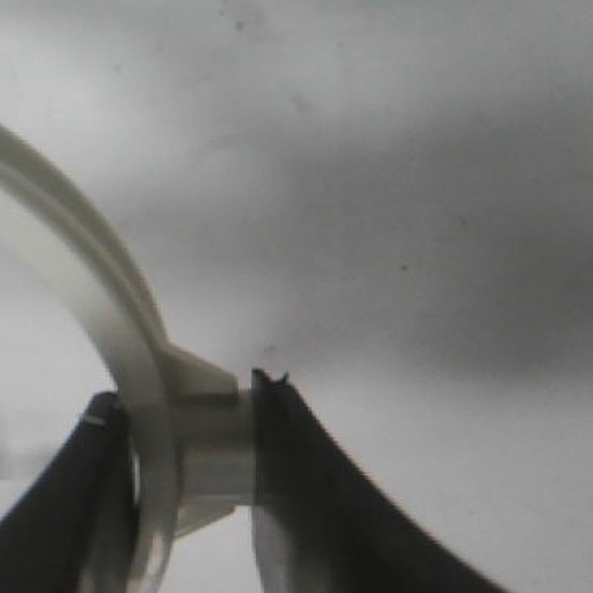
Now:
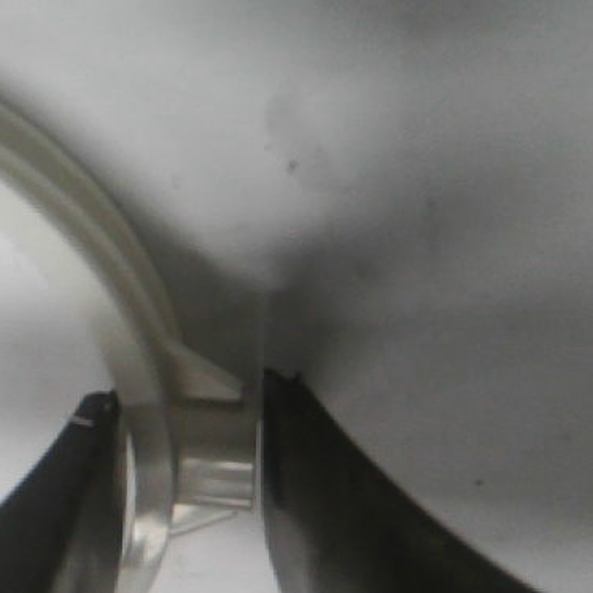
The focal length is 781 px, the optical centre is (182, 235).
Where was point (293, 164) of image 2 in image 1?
[240, 24]
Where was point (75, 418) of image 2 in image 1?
on the gripper
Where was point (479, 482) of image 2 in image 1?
[406, 265]
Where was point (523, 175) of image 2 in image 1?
[406, 14]
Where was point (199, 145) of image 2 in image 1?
[171, 16]
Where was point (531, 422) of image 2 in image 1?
[438, 210]
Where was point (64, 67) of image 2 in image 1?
out of view
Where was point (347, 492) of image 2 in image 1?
on the gripper
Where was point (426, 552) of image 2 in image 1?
on the gripper
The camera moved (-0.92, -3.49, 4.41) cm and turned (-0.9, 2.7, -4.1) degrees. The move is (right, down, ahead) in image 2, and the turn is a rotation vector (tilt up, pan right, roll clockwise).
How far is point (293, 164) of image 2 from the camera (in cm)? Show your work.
Match in image 1: (240, 24)
Lens distortion: small
With the camera's turn undone = (240, 24) rotated by (0.9, -2.7, 4.1) degrees = (219, 15)
Disparity in y = 15 - 164 = -149 px
Pixels from centre = 15 - 235 = -220 px
Depth = (focal length * move down - pixels from centre * move ahead) / disparity = (781 * (-3.49) - (-220) * 4.41) / (-149) = (-2725.69 - (-970.2)) / (-149) = -1755.49 / (-149) = 11.8 cm
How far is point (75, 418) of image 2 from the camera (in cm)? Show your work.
Match in image 1: it moves with the camera, so can't triangulate
Estimated depth ~ 10.3 cm
